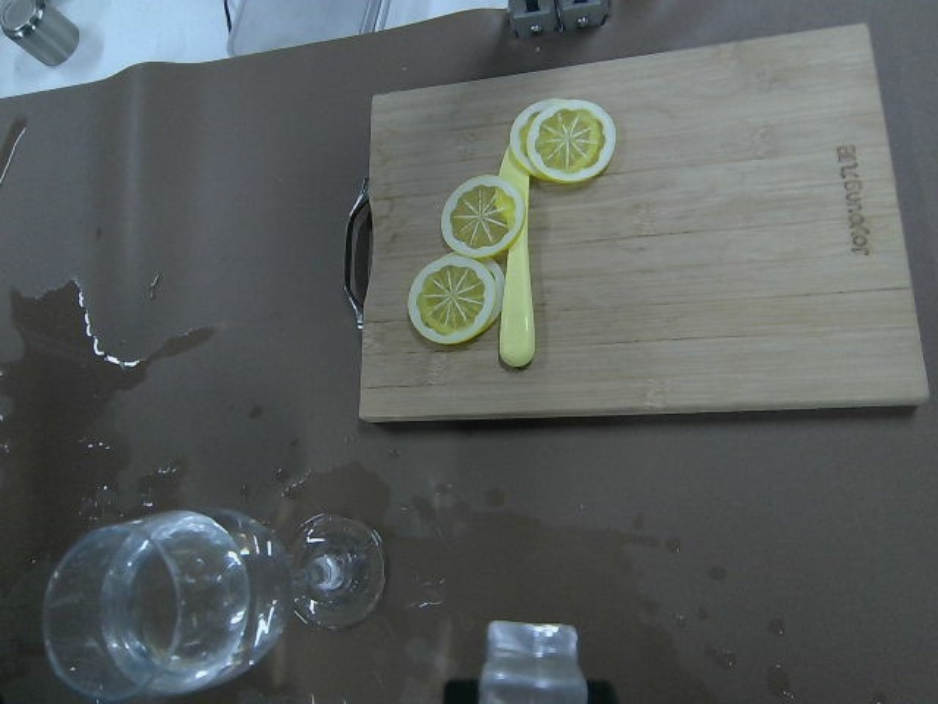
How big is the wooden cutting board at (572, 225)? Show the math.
True span ~ 32.3 cm
Opposite edges: (373, 233), (899, 214)
Span in pixels = sqrt((899 - 373)**2 + (233 - 214)**2) = 526 px
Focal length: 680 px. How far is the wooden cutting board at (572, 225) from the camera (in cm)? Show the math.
Depth = focal length * true span / span in pixels = 680 * 32.3 / 526 = 41.8 cm
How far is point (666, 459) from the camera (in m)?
0.403
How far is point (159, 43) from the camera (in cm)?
72.6
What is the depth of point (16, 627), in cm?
48.4
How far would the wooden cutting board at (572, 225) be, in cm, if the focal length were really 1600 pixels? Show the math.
Depth = focal length * true span / span in pixels = 1600 * 32.3 / 526 = 98.3 cm
